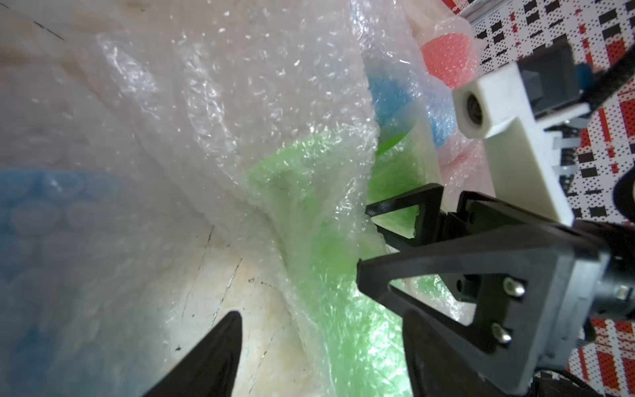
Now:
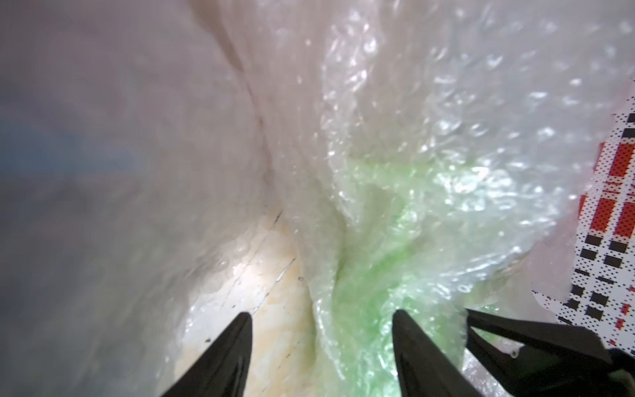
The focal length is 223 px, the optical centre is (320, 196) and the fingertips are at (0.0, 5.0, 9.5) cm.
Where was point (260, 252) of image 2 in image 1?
[204, 267]
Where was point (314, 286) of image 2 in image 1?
[272, 279]
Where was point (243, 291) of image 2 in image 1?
[198, 302]
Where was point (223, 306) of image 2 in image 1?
[183, 317]
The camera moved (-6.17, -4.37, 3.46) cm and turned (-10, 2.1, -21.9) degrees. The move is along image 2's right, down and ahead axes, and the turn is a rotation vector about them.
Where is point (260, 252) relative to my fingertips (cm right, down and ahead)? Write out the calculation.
Match in image 1: (204, 267)
Lens distortion: small
Without the rotation = (204, 267) rotated by (10, -2.1, 21.9) degrees = (185, 179)
Disparity in x = 185 - 260 = -75 px
Pixels from centre = 185 - 320 = -135 px
Depth = (focal length · move right - pixels from centre · move ahead) / disparity = (223 · (-6.17) - (-135) · 3.46) / (-75) = (-1375.91 - (-467.1)) / (-75) = -908.81 / (-75) = 12.1 cm
Right of the camera ≈ -3.3 cm
Down from the camera ≈ 2.9 cm
Offset = (right, down, depth) - fingertips = (-3.3, 2.9, 12.1) - (0.0, 5.0, 9.5) = (-3.3, -2.1, 2.6) cm
Would the fingertips close on that exact spot? no
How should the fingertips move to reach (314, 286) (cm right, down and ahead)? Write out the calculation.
Match in image 1: (272, 279)
Lens distortion: small
Without the rotation = (272, 279) rotated by (10, -2.1, 21.9) degrees = (246, 214)
Disparity in y = 214 - 286 = -72 px
Pixels from centre = 214 - 196 = 18 px
Depth = (focal length · move down - pixels from centre · move ahead) / disparity = (223 · (-4.37) - 18 · 3.46) / (-72) = (-974.51 - 62.28) / (-72) = -1036.79 / (-72) = 14.4 cm
Right of the camera ≈ -0.4 cm
Down from the camera ≈ 5.4 cm
Offset = (right, down, depth) - fingertips = (-0.4, 5.4, 14.4) - (0.0, 5.0, 9.5) = (-0.4, 0.4, 4.9) cm
Would the fingertips close on that exact spot? no
